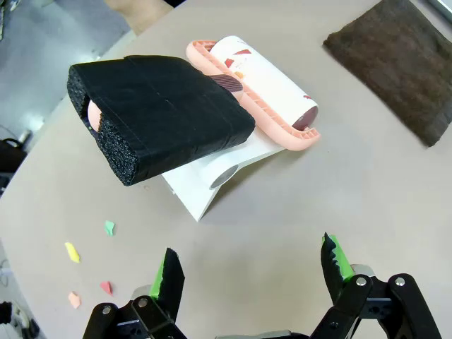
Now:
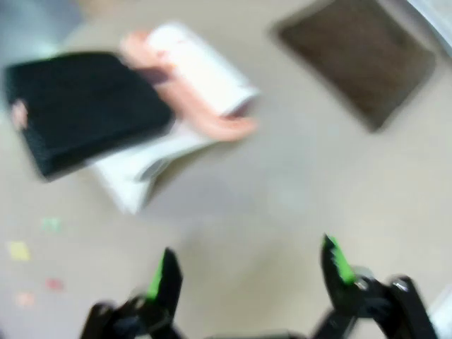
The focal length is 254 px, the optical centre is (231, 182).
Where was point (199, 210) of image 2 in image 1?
[261, 218]
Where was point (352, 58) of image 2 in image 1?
[404, 72]
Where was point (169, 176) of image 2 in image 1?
[232, 185]
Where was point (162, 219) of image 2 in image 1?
[223, 226]
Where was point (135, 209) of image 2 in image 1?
[198, 217]
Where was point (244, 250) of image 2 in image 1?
[303, 259]
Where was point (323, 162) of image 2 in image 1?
[380, 174]
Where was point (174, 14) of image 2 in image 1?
[231, 26]
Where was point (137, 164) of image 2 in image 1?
[212, 170]
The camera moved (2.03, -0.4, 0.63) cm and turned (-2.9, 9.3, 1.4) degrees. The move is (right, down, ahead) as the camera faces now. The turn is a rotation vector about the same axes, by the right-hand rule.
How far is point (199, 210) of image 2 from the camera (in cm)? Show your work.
Match in image 1: (261, 218)
Lens distortion: small
Without the rotation = (261, 218) rotated by (2.9, -9.3, -1.4) degrees = (220, 205)
Shift in x = 220 - 199 = 21 px
Pixels from centre = 220 - 231 = -11 px
Depth = (focal length · move right - pixels from centre · move ahead) / shift = (254 · 2.03 - (-11) · 0.63) / 21 = (515.62 - (-6.93)) / 21 = 522.55 / 21 = 24.9 cm
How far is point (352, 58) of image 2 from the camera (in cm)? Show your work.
Match in image 1: (404, 72)
Lens distortion: too large to triangulate
Estimated depth ≈ 24.1 cm
